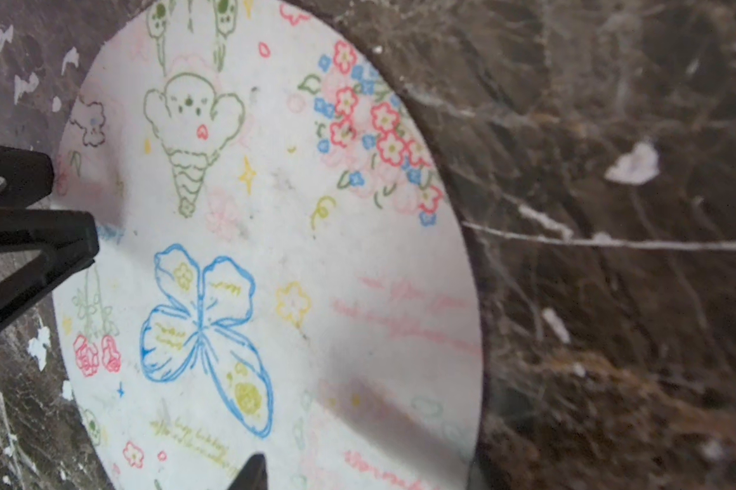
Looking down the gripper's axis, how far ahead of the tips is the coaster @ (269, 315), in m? about 0.03 meters
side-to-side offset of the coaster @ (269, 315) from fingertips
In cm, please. left: 3 centimeters
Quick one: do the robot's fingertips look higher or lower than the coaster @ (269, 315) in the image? lower
